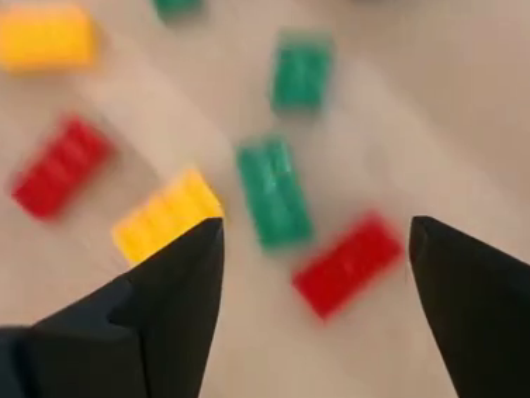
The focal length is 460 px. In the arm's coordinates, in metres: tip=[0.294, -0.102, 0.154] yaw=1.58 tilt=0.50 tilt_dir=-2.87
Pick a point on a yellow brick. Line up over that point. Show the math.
Yellow brick: pixel (166, 214)
Where the gripper would land: (329, 222)
Offset right in the picture: about -0.091 m
Offset up in the picture: about 0.004 m
Picture right, in the arm's axes = (cos(yaw), sin(yaw)) = (cos(1.58), sin(1.58)) = (-0.009, 1.000)
Picture up, in the arm's axes = (-sin(yaw), cos(yaw)) = (-1.000, -0.009)
Move = offset right * picture right + offset up * picture up = -0.091 * (-0.009, 1.000) + 0.004 * (-1.000, -0.009) = (-0.003, -0.091) m
Target = tip + move = (0.294, -0.102) + (-0.003, -0.091) = (0.291, -0.193) m
Length of the move = sqrt((-0.003)^2 + (-0.091)^2) = 0.091 m
Lined up to begin with (within 0.02 m)? 0.091 >= 0.02, so no
